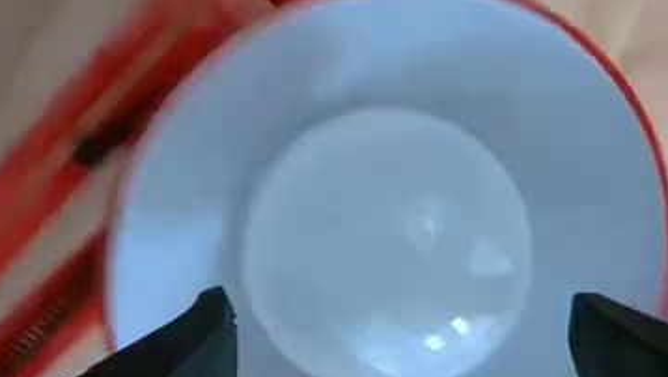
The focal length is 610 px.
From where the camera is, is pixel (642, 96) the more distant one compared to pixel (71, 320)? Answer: Yes
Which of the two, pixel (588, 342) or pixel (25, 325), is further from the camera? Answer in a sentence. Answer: The farther one is pixel (25, 325).
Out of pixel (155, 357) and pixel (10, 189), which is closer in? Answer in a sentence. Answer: Pixel (155, 357) is closer to the camera.
